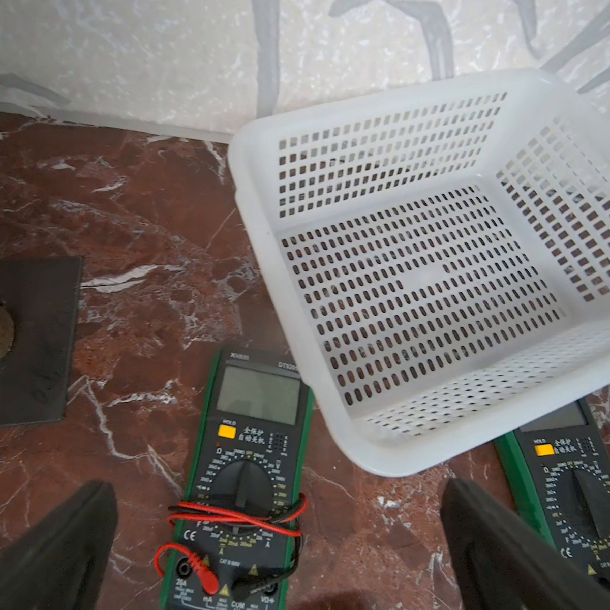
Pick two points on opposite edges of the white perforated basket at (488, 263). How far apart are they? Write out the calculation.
Actual span ≈ 27.0 cm
Edge pixels: (411, 87), (560, 406)
Apparent span = √((560 − 411)² + (406 − 87)²) = 352 px
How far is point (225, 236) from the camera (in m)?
0.36
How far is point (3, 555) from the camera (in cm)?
6.7
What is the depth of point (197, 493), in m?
0.24
